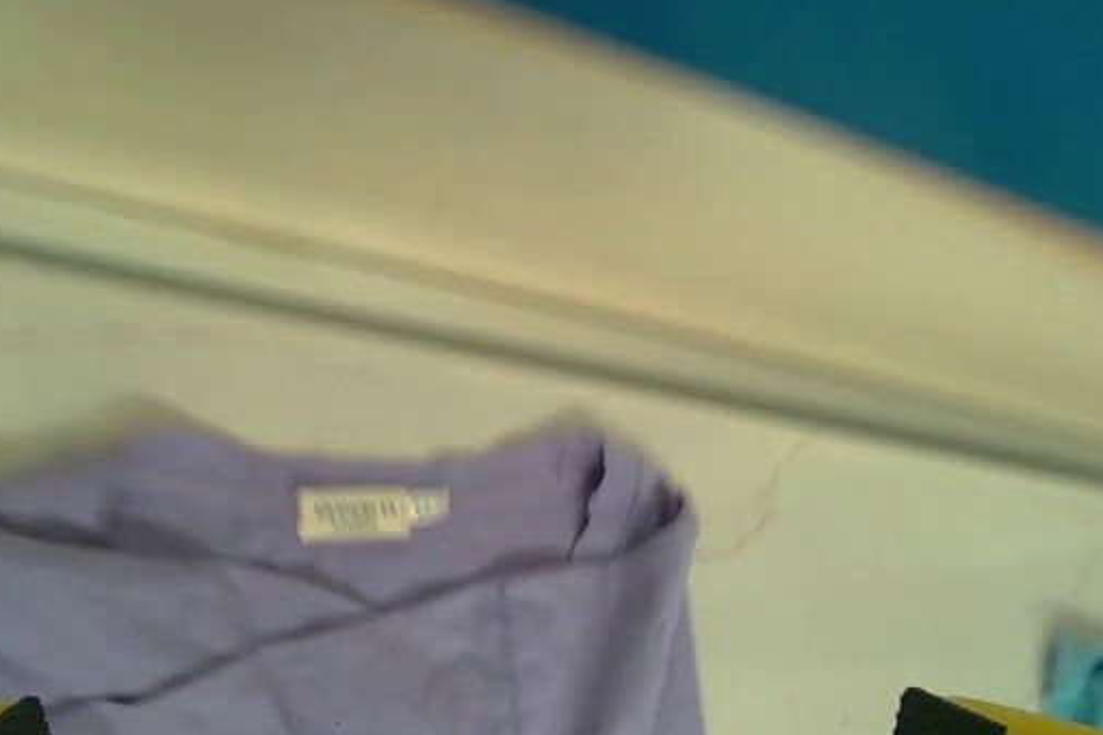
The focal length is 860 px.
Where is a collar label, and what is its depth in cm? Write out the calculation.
Location: (371, 512)
Edges: (297, 514), (445, 514)
Size in the image = 445 − 297 = 148 px
Real size ≈ 5.3 cm
Distance from the camera = focal length × real size / size in the image = 860 × 5.3 / 148 = 30.8 cm
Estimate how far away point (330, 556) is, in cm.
28.8
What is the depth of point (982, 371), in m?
0.42
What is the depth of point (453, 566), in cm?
30.6
